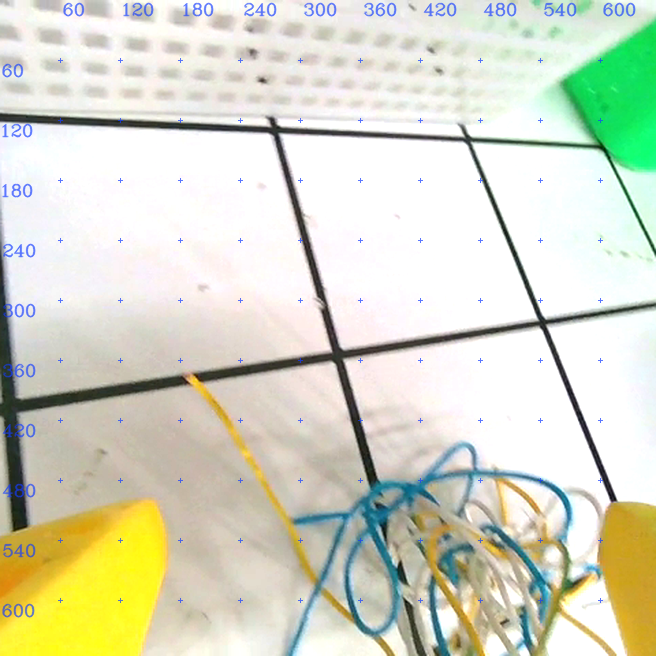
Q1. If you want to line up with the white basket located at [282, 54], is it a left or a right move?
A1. Left for the white basket located at [282, 54].

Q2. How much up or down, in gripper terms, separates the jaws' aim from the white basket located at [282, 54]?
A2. 7.5 centimetres up relative to the gripper axis.

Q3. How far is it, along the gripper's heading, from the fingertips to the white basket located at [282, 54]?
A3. Looks like 12.5 centimetres.

